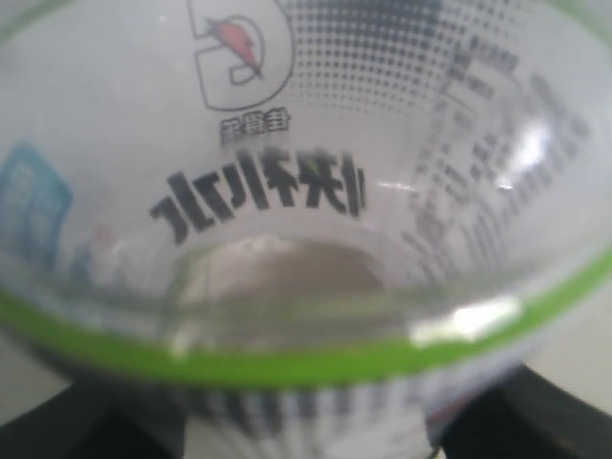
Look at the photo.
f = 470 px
Question: Estimate the camera's range to the surface at (583, 360). Round it. Don't use digits.
Answer: nine inches

Question: Find out if the surface at (603, 405) is farther than 4 inches from the camera
Answer: yes

Question: Is the separation between the surface at (572, 368) and the camera under 13 inches?
Answer: yes

